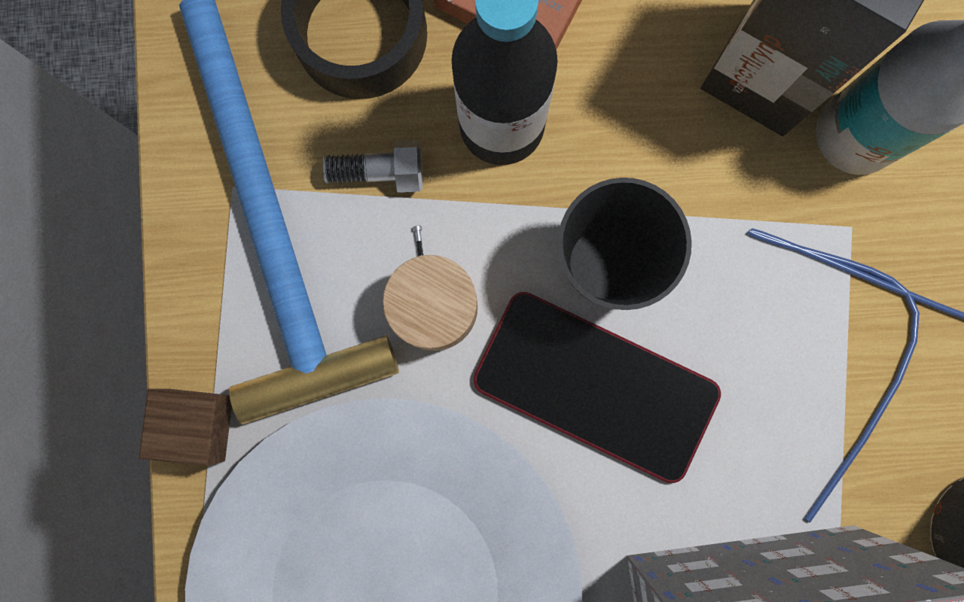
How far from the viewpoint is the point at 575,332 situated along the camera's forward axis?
0.694m

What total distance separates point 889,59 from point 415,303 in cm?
31.6

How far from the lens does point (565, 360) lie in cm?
69.2

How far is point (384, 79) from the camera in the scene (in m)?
0.687

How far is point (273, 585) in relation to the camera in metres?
0.686

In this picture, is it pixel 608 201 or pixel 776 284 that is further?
pixel 776 284

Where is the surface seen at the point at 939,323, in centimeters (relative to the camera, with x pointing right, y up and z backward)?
(31.3, -1.5, -70.1)

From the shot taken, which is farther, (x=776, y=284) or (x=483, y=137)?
(x=776, y=284)

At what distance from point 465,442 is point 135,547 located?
0.816 m

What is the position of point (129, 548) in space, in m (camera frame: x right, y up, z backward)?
(-0.451, -0.316, -1.309)

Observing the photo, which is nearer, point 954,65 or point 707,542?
point 954,65

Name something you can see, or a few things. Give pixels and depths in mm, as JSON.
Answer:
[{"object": "bolt", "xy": [380, 166], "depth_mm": 689}, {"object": "cylinder", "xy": [430, 302], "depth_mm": 653}]

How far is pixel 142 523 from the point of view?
1364mm

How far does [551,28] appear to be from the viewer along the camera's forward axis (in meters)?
0.693

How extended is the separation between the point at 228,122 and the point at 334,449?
232mm

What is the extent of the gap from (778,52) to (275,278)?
1.138 ft

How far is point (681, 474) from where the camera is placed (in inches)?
26.97

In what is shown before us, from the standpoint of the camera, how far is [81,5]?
60.75 inches
